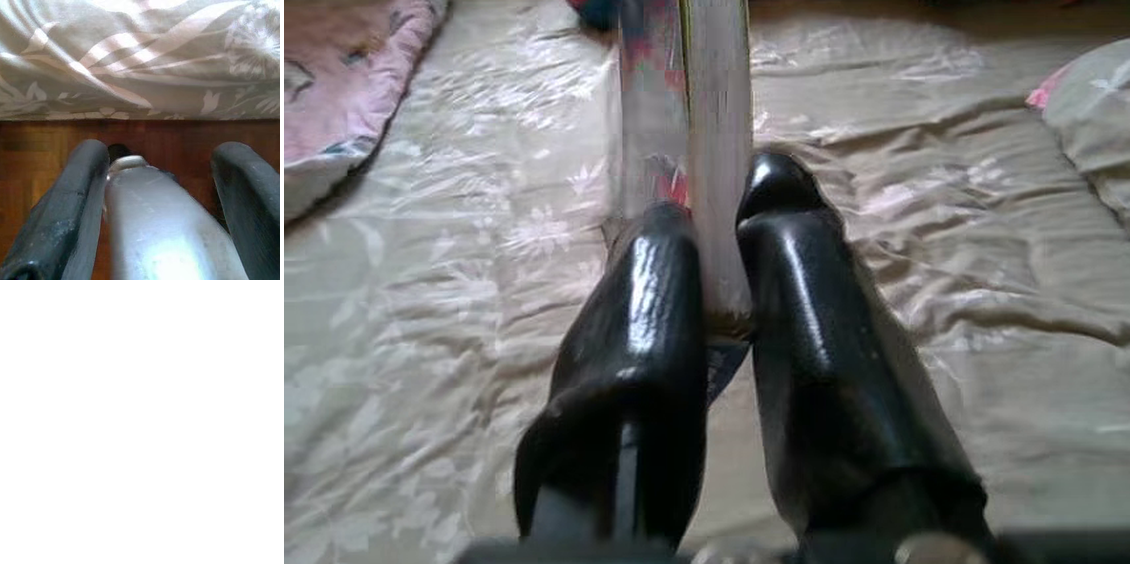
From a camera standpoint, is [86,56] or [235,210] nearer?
[235,210]

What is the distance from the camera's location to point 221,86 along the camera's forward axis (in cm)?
26.2

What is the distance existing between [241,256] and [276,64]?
234mm

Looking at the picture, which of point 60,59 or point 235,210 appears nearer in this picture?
point 235,210

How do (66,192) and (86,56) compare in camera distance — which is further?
(86,56)

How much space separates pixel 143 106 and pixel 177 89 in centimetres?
4.7

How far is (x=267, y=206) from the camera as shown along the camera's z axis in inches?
2.43

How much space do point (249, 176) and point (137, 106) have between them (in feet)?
0.718

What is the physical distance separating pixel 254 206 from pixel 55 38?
217 millimetres

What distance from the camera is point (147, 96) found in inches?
10.55

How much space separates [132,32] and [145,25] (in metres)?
0.014

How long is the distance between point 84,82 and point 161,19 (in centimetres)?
9.7

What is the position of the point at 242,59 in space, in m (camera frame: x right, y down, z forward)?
(0.106, -0.083, 0.239)

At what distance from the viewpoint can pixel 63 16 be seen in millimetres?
211

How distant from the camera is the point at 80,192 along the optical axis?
0.211ft

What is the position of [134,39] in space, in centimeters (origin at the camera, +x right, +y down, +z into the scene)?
(-0.6, -9.6, 22.3)

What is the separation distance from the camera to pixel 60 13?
0.210 metres

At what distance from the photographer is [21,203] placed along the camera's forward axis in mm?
630

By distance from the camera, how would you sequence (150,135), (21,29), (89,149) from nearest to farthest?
(89,149), (21,29), (150,135)

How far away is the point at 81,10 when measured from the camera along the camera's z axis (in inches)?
8.31

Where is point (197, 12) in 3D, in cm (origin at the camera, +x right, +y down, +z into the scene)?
(5.3, -12.0, 21.7)

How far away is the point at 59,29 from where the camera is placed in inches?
8.39

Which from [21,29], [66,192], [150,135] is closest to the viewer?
[66,192]
